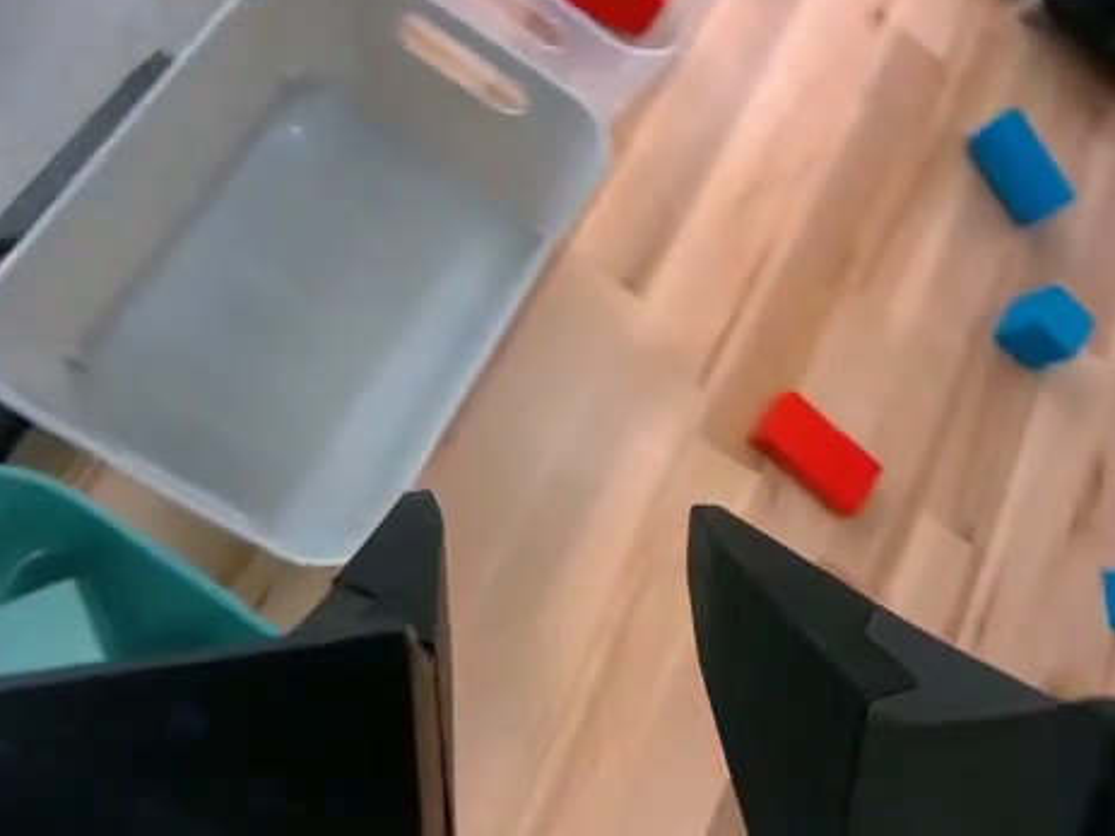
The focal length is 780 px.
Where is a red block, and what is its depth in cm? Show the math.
Pixel: (800, 439)
Edge pixels: (767, 413), (868, 495)
Size in the image = sqrt((868 - 767)^2 + (495 - 413)^2) = 130 px
Physical size: about 6.3 cm
Distance from the camera = focal length * physical size / size in the image = 780 * 6.3 / 130 = 37.8 cm
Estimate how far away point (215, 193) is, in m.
0.319
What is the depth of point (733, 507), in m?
0.364
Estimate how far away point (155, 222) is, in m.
0.295
